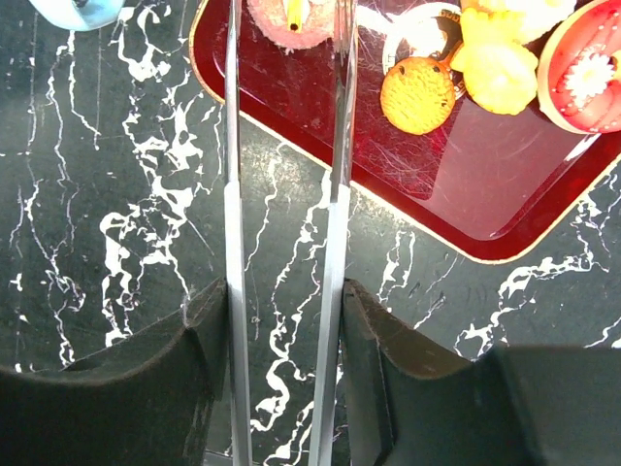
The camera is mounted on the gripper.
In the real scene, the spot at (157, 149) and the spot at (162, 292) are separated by 11.0 cm, point to point.
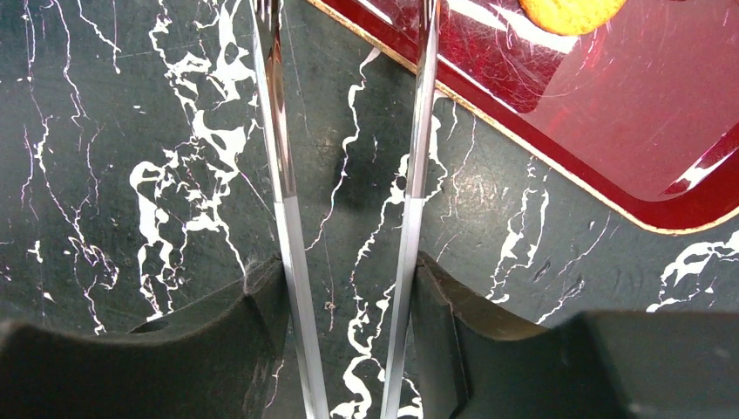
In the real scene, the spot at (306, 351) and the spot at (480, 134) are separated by 12.1 cm, point to point.
